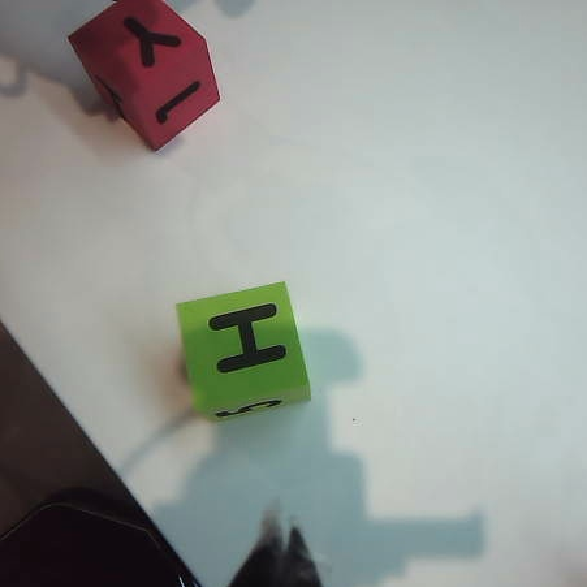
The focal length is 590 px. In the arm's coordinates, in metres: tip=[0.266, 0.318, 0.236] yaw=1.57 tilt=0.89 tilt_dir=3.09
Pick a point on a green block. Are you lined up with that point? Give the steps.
Green block: at (244, 357)
Where the gripper would land if lowered straight down: (298, 525)
Gap right in the image ≈ -0.026 m
Gap up in the image ≈ 0.070 m
Image right, in the arm's axes = (cos(yaw), sin(yaw)) = (cos(1.57), sin(1.57)) = (0.001, 1.000)
Image up, in the arm's axes = (-sin(yaw), cos(yaw)) = (-1.000, 0.001)
Move = gap right * image right + gap up * image up = -0.026 * (0.001, 1.000) + 0.070 * (-1.000, 0.001) = (-0.070, -0.026) m
New position = tip + move = (0.266, 0.318) + (-0.070, -0.026) = (0.196, 0.292) m
Length of the move = sqrt((-0.070)^2 + (-0.026)^2) = 0.075 m
Lined up (within 0.02 m)? 0.075 >= 0.02, so no
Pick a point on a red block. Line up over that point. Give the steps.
Red block: at (145, 59)
Where the gripper would land if lowered straight down: (298, 525)
Gap right in the image ≈ -0.085 m
Gap up in the image ≈ 0.222 m
Image right, in the arm's axes = (cos(yaw), sin(yaw)) = (cos(1.57), sin(1.57)) = (0.001, 1.000)
Image up, in the arm's axes = (-sin(yaw), cos(yaw)) = (-1.000, 0.001)
Move = gap right * image right + gap up * image up = -0.085 * (0.001, 1.000) + 0.222 * (-1.000, 0.001) = (-0.222, -0.085) m
New position = tip + move = (0.266, 0.318) + (-0.222, -0.085) = (0.044, 0.233) m
Length of the move = sqrt((-0.222)^2 + (-0.085)^2) = 0.238 m
Lined up before the move (within 0.02 m)? 0.238 >= 0.02, so no
